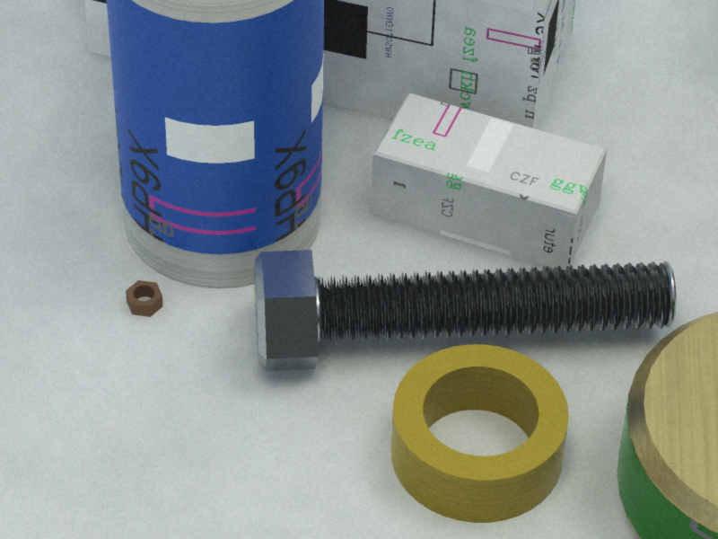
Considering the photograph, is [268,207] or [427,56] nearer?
[268,207]

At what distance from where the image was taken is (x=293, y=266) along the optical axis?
25.65 inches

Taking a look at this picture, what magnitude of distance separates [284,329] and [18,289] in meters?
0.090

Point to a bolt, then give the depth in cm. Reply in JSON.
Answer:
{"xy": [446, 304], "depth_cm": 65.7}

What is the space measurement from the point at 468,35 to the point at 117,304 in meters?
0.135

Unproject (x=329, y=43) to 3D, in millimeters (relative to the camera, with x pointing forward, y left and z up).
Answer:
(724, 9, 71)

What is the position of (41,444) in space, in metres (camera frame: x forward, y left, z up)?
(0.645, 0.089, -0.049)

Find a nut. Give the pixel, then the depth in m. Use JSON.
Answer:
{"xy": [141, 292], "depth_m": 0.683}

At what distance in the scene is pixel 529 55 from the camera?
70.3 centimetres

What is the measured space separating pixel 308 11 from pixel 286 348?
0.312 ft

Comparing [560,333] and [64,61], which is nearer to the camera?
[560,333]

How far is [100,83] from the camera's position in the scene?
2.455ft

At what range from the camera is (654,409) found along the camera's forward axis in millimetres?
613

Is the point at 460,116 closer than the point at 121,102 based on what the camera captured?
No

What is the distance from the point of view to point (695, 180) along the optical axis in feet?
2.373

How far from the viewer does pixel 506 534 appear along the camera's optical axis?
0.627 meters

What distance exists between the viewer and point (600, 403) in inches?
25.98

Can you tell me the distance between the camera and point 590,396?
0.662 meters
